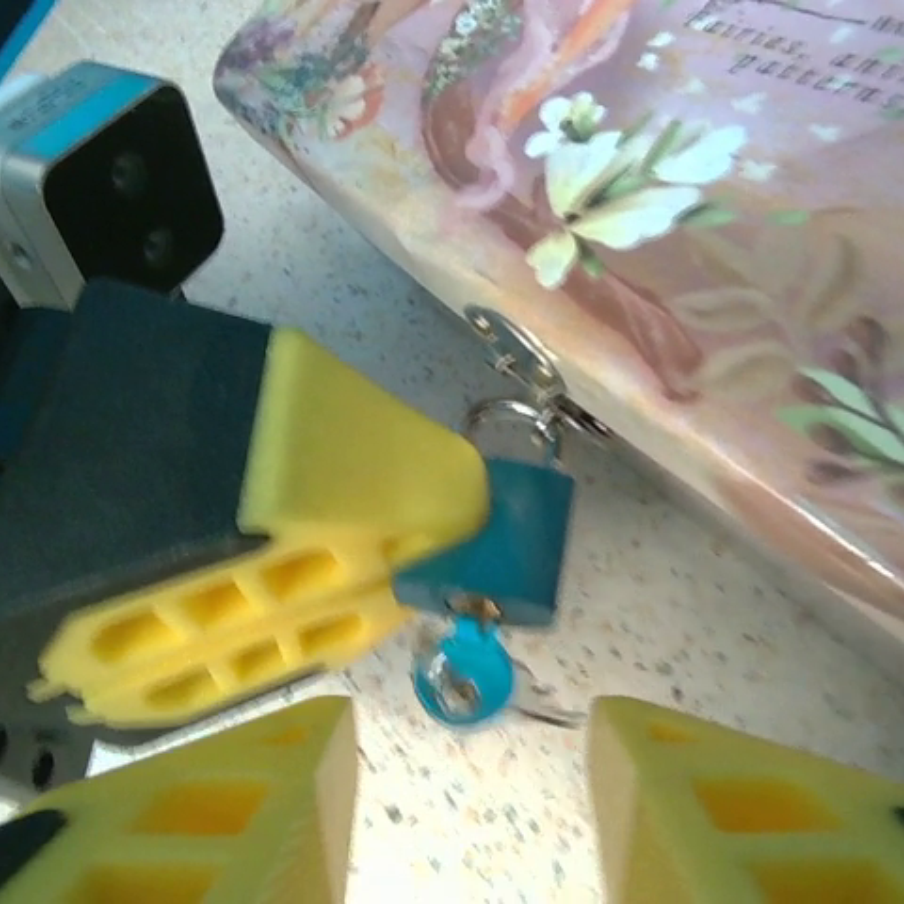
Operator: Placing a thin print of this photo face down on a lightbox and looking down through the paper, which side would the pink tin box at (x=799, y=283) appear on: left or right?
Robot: Left
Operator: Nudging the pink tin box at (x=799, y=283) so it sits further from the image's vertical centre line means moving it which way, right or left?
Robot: Right
